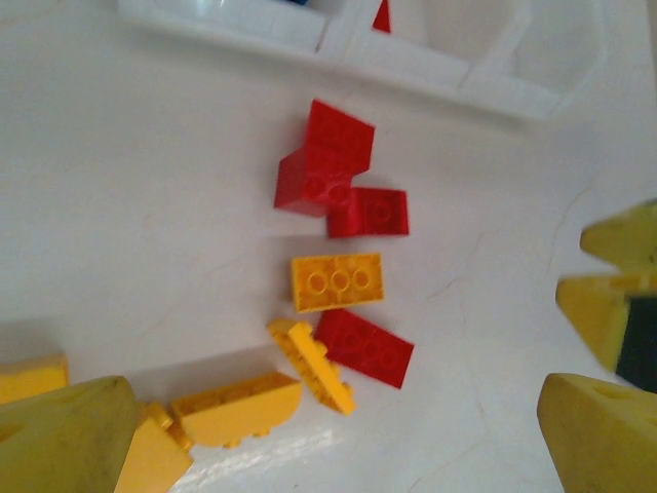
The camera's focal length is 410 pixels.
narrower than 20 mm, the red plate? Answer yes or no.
No.

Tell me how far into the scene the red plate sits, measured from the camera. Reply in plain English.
I'd say 253 mm.

